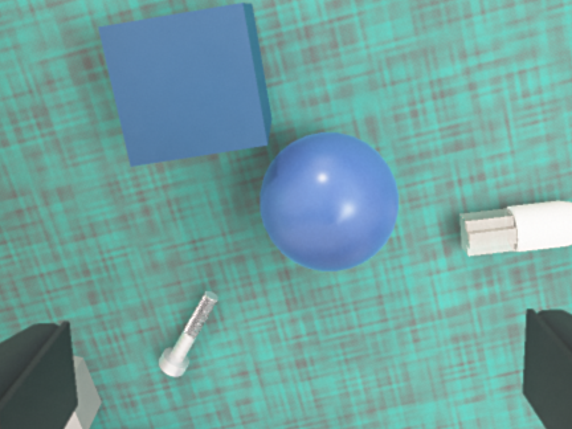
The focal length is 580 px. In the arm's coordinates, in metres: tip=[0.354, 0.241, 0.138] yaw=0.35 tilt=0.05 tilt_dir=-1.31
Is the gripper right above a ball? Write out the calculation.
Ball: at (329, 201)
Spot straight below the gripper: (296, 246)
Error right in the image ≈ 0.009 m
Error up in the image ≈ 0.014 m
Image right, in the arm's axes = (cos(yaw), sin(yaw)) = (cos(0.35), sin(0.35)) = (0.939, 0.343)
Image up, in the arm's axes = (-sin(yaw), cos(yaw)) = (-0.343, 0.939)
Move = error right × image right + error up × image up = 0.009 × (0.939, 0.343) + 0.014 × (-0.343, 0.939) = (0.004, 0.016) m
New position = tip + move = (0.354, 0.241) + (0.004, 0.016) = (0.358, 0.257) m
Distance to move = √(0.004² + 0.016²) = 0.016 m
Lined up (within 0.02 m)? 0.016 < 0.02, so yes
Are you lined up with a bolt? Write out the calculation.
Bolt: at (180, 350)
Spot straight below the gripper: (296, 246)
Error right in the image ≈ -0.039 m
Error up in the image ≈ -0.048 m
Image right, in the arm's axes = (cos(yaw), sin(yaw)) = (cos(0.35), sin(0.35)) = (0.939, 0.343)
Image up, in the arm's axes = (-sin(yaw), cos(yaw)) = (-0.343, 0.939)
Move = error right × image right + error up × image up = -0.039 × (0.939, 0.343) + (-0.048) × (-0.343, 0.939) = (-0.020, -0.058) m
New position = tip + move = (0.354, 0.241) + (-0.020, -0.058) = (0.334, 0.183) m
Distance to move = √((-0.020)² + (-0.058)²) = 0.061 m
Lined up (within 0.02 m)? 0.061 ≥ 0.02, so no
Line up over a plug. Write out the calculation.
Plug: at (523, 228)
Spot straight below the gripper: (296, 246)
Error right in the image ≈ 0.070 m
Error up in the image ≈ -0.005 m (measured parallel to the ground, though from here the point appears above the landing spot)
Image right, in the arm's axes = (cos(yaw), sin(yaw)) = (cos(0.35), sin(0.35)) = (0.939, 0.343)
Image up, in the arm's axes = (-sin(yaw), cos(yaw)) = (-0.343, 0.939)
Move = error right × image right + error up × image up = 0.070 × (0.939, 0.343) + (-0.005) × (-0.343, 0.939) = (0.067, 0.019) m
New position = tip + move = (0.354, 0.241) + (0.067, 0.019) = (0.421, 0.260) m
Distance to move = √(0.067² + 0.019²) = 0.070 m
Lined up before moving (within 0.02 m)? 0.070 ≥ 0.02, so no
